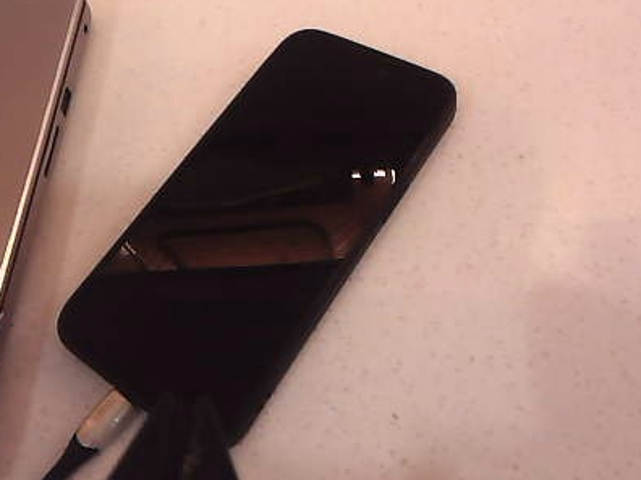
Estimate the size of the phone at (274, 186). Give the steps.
Real size ≈ 16.3 cm
Opposite edges: (133, 402), (366, 48)
Size in the image = √((366 - 133)² + (402 - 48)²) = 424 px
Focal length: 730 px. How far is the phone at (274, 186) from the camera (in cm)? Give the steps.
Distance = focal length × real size / size in the image = 730 × 16.3 / 424 = 28.1 cm
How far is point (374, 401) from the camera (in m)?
0.234
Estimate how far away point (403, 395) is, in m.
0.233
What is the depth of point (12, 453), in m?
0.246
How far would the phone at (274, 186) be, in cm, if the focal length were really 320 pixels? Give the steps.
Distance = focal length × real size / size in the image = 320 × 16.3 / 424 = 12.3 cm
